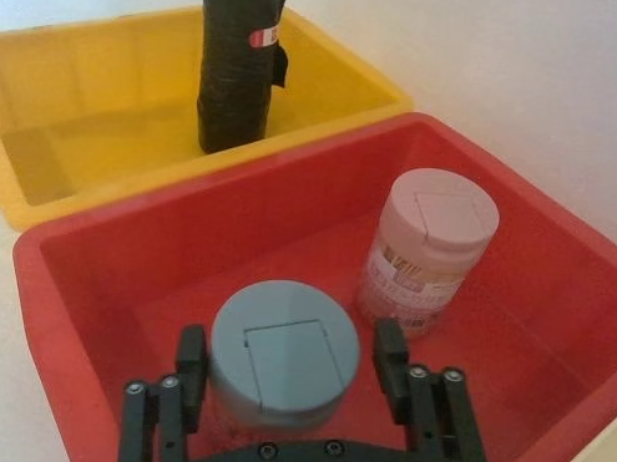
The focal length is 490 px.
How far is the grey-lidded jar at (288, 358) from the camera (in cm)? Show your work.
Real size ≈ 4.9 cm
Edge pixels: (210, 368), (359, 350)
Size in the image = √((359 - 210)² + (368 - 350)²) = 150 px
Distance = focal length · real size / size in the image = 490 · 4.9 / 150 = 16.0 cm
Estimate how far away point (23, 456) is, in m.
0.204
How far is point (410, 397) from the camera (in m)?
0.147
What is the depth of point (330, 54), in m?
0.331
